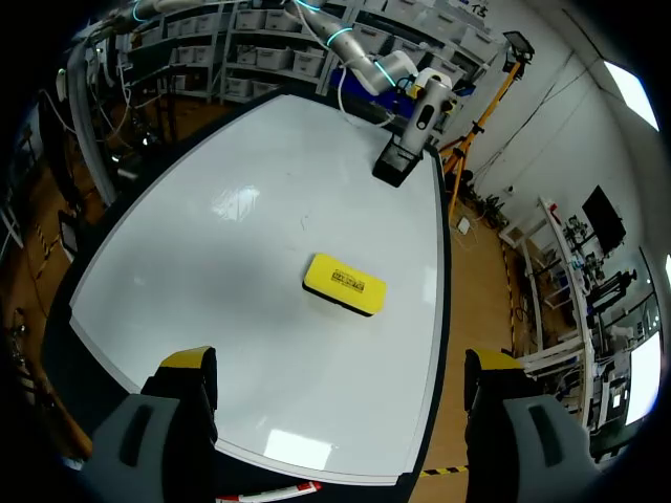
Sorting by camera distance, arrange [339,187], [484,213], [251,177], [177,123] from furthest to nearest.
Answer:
[484,213]
[177,123]
[339,187]
[251,177]

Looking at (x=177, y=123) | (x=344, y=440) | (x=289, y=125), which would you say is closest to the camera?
(x=344, y=440)

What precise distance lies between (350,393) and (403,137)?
1.532 feet

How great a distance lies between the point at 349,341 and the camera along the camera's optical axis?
277 millimetres

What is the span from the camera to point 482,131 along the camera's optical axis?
1.29m

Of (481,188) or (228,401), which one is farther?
(481,188)

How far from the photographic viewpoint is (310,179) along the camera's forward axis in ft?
1.35

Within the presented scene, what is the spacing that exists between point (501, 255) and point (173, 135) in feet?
10.83

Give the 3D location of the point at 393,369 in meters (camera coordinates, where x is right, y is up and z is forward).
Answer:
(0.073, -0.156, 0.271)

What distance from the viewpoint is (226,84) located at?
1662 millimetres

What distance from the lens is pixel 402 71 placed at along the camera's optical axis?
0.39 meters

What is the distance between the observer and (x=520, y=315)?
159.2 centimetres

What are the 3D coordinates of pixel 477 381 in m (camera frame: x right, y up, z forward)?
(0.051, -0.047, 0.061)

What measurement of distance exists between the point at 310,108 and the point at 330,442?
0.82m

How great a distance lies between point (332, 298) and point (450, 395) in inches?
51.00

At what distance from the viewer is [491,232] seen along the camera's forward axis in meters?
2.08

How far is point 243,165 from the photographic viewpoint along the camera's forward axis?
381mm

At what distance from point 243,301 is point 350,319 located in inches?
5.68

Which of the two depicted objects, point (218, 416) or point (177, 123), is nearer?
point (218, 416)

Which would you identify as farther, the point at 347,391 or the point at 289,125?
the point at 289,125

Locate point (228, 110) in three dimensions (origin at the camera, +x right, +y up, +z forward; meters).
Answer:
(-1.270, 1.642, 1.848)

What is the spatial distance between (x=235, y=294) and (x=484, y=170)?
9.320ft

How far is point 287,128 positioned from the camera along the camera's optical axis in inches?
19.44
